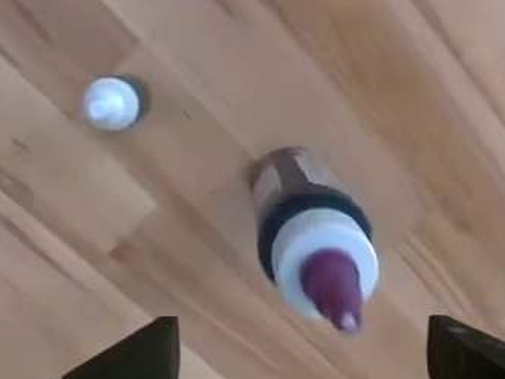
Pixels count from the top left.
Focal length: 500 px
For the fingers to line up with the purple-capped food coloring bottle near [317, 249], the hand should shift 0.5cm to the right.
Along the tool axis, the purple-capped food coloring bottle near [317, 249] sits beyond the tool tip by 2.3cm.
